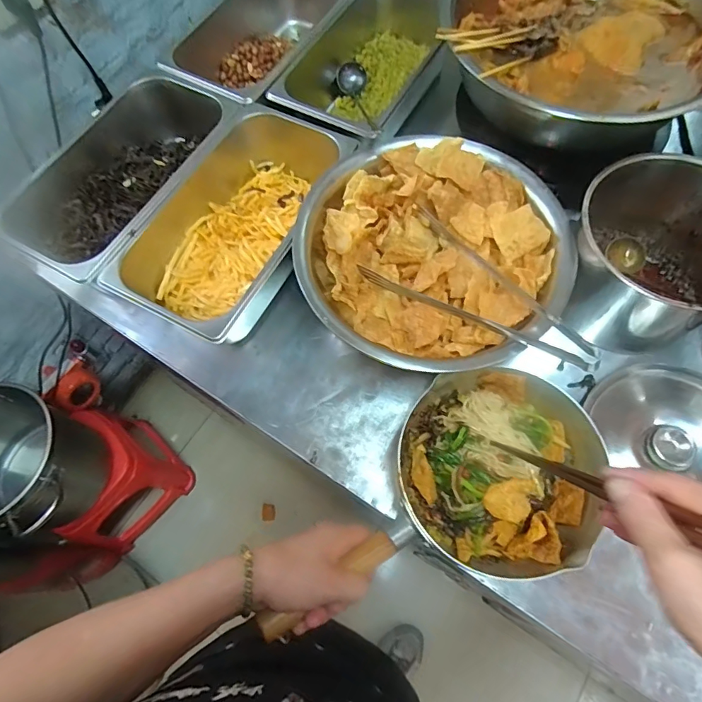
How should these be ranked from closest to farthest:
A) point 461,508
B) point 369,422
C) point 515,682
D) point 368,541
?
point 368,541 < point 461,508 < point 369,422 < point 515,682

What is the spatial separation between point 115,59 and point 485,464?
0.96 metres

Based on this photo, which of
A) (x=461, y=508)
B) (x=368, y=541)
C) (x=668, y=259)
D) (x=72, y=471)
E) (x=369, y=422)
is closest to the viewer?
(x=368, y=541)

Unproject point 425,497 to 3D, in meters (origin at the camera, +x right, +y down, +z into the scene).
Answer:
(0.078, 0.154, 0.466)

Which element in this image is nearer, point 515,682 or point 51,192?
point 51,192

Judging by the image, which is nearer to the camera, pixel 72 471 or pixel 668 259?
pixel 668 259

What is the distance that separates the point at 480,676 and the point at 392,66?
54.57 inches

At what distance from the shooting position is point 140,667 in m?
0.30

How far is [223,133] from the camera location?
59.4cm

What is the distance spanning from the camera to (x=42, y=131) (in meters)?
0.82

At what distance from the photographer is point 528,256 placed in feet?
1.72

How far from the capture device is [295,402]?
539 millimetres

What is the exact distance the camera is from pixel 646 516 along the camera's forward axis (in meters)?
0.27

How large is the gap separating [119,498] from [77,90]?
825 millimetres

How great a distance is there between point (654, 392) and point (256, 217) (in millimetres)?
563

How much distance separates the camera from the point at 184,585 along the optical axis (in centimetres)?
33.8

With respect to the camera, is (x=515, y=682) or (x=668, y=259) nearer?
(x=668, y=259)

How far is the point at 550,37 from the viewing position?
0.56m

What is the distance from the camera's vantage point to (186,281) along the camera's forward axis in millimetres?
562

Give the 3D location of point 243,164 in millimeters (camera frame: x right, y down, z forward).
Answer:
(-152, -264, 639)

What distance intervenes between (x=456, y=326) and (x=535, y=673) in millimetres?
1051

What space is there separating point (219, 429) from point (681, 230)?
115.3cm

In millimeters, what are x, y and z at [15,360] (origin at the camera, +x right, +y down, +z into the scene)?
(-716, 20, 950)
